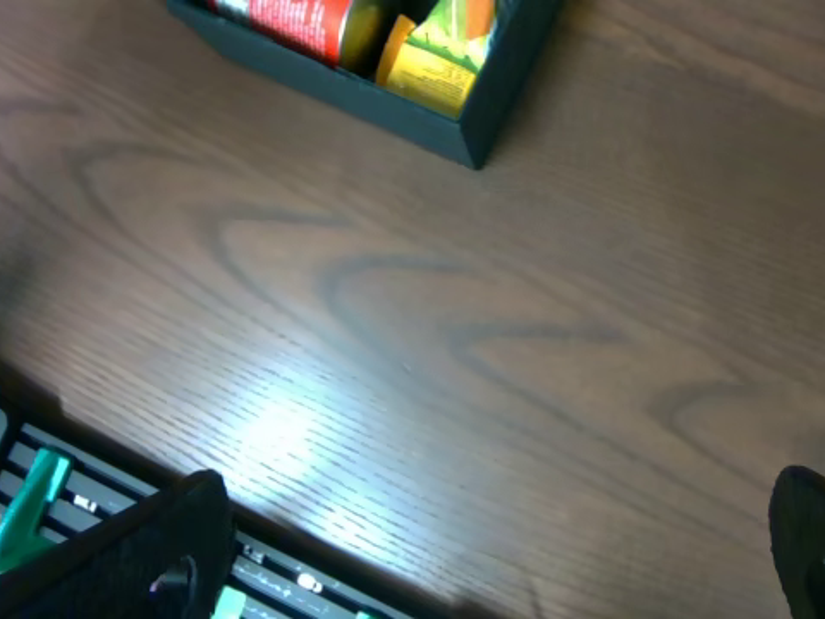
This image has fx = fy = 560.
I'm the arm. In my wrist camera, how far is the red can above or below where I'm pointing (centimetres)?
Up: 8.4 centimeters

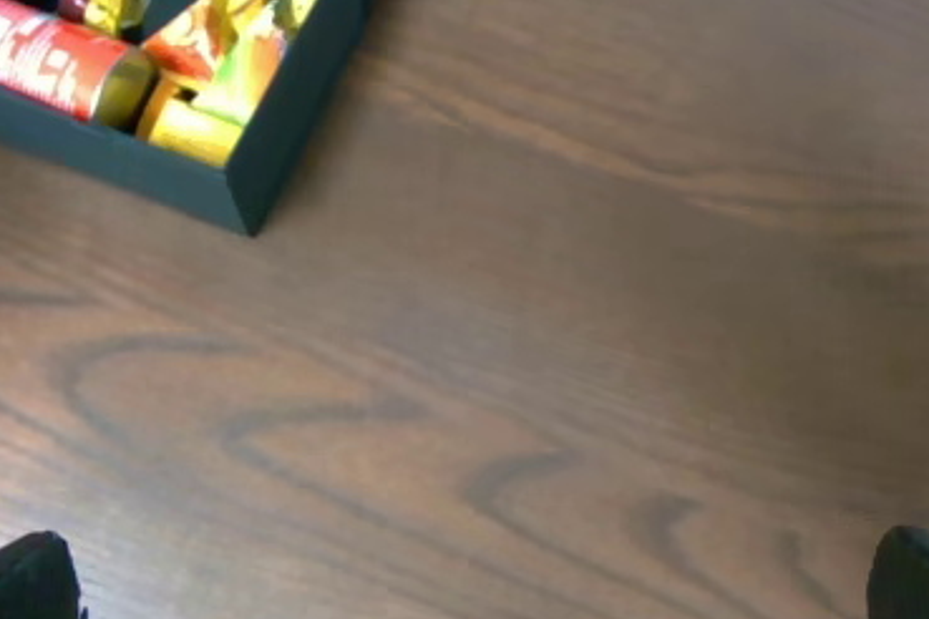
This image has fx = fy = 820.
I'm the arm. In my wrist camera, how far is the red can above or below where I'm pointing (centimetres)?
Up: 0.7 centimeters

